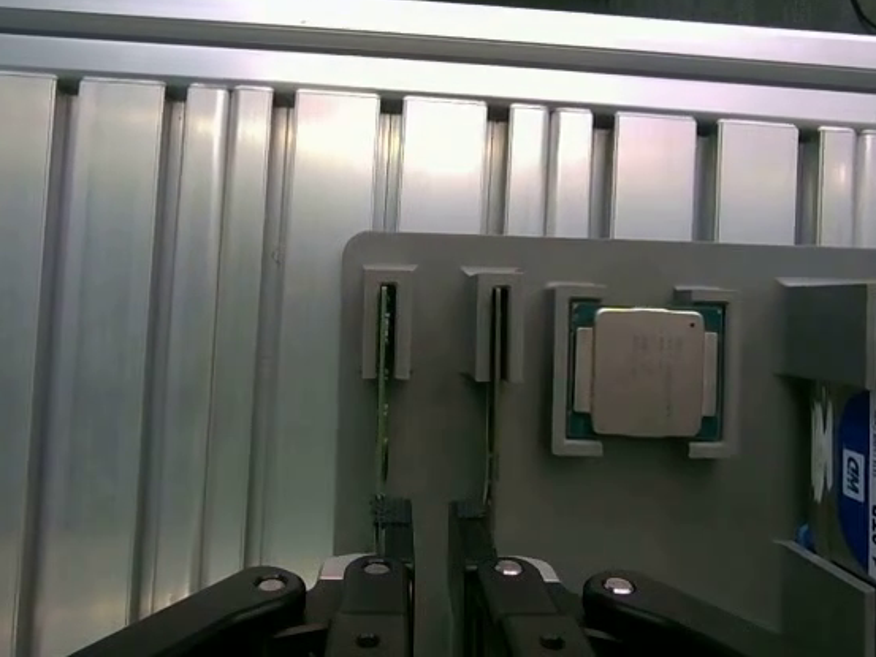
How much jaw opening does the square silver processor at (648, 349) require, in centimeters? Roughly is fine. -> 4 centimeters
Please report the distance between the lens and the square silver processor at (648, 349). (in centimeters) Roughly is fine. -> 21 centimeters
